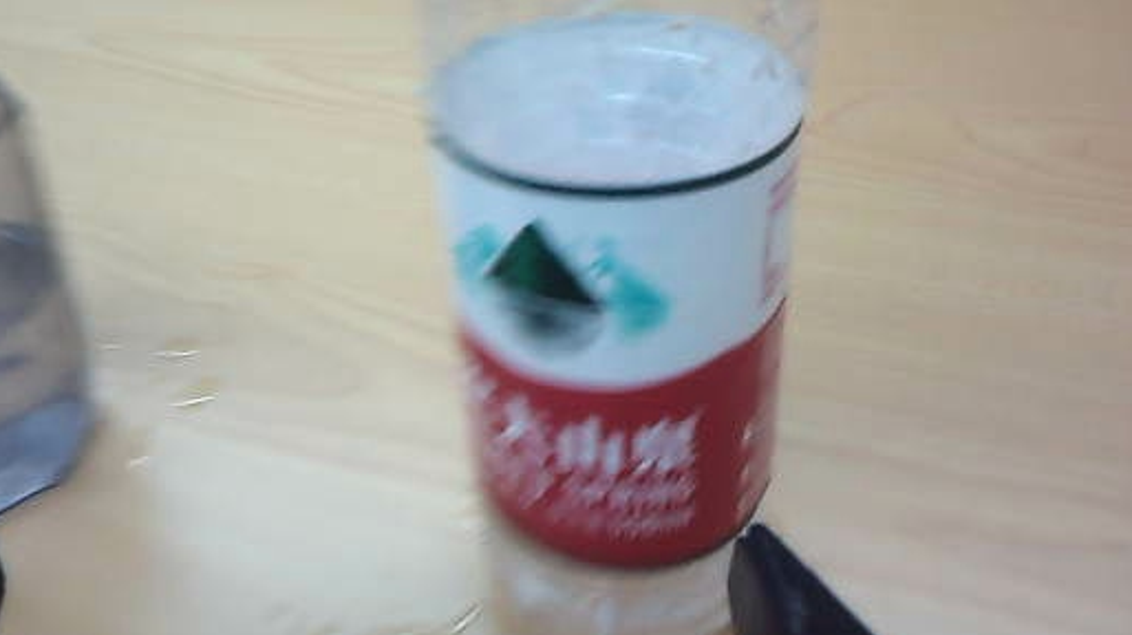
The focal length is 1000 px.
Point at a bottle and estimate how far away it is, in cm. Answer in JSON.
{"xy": [660, 95], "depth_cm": 13.8}
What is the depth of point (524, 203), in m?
0.151
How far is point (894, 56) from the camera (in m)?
0.457
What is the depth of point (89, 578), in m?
0.249
